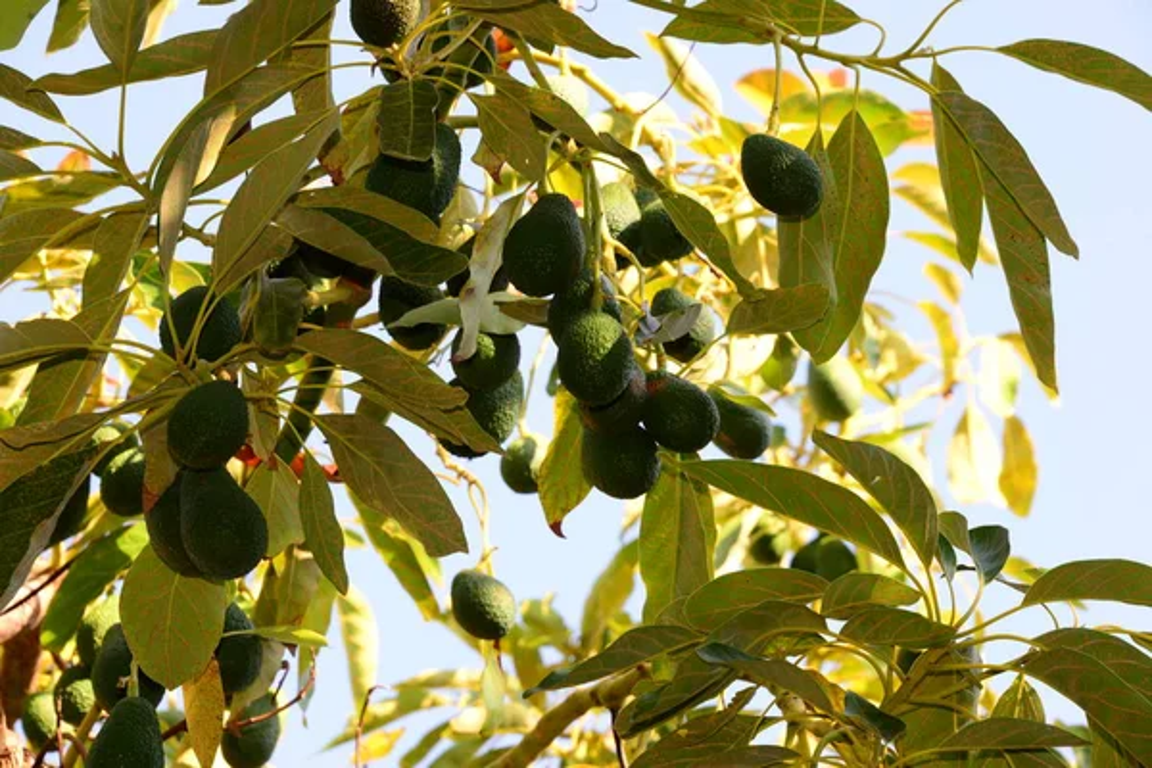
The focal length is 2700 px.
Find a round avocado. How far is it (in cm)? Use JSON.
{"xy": [482, 605], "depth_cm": 261.0}
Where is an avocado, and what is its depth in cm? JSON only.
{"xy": [221, 525], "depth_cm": 199.6}
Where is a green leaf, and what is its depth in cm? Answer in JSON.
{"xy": [801, 502], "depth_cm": 220.5}
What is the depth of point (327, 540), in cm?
220.7
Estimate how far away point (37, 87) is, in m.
2.148
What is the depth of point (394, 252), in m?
2.055
